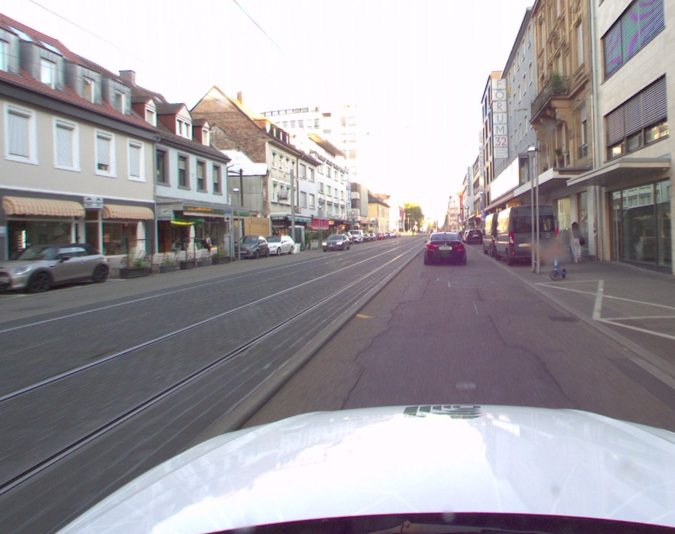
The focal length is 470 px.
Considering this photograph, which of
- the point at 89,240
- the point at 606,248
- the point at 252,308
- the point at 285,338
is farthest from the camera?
the point at 89,240

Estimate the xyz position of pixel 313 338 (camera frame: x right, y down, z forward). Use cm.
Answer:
(-26, 95, 682)

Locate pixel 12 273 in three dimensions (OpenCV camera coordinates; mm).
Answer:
(-9233, 69, 16263)

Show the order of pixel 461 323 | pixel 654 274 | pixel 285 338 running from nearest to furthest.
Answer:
1. pixel 285 338
2. pixel 461 323
3. pixel 654 274

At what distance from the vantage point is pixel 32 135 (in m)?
21.7

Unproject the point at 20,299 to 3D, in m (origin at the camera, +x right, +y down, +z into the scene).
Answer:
(-8.70, 0.80, 15.77)

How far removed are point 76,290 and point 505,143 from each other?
3623 cm

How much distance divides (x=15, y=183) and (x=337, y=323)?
1841 centimetres

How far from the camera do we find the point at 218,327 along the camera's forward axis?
808cm

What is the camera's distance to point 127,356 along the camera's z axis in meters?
6.56

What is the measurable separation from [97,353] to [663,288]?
1102cm

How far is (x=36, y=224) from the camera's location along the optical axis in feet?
81.3

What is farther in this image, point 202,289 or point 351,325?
point 202,289

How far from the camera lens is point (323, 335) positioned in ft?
22.7

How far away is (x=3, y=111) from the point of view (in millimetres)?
20472

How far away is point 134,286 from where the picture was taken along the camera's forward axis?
17715 mm

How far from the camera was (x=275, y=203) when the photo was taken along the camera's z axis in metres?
47.7

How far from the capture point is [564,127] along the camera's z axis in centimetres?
2245

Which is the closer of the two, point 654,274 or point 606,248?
point 654,274

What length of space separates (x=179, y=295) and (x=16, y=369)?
6.81 meters

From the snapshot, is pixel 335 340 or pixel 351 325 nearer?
pixel 335 340

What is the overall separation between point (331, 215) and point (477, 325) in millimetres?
65222

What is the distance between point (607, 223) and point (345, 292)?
12122 mm
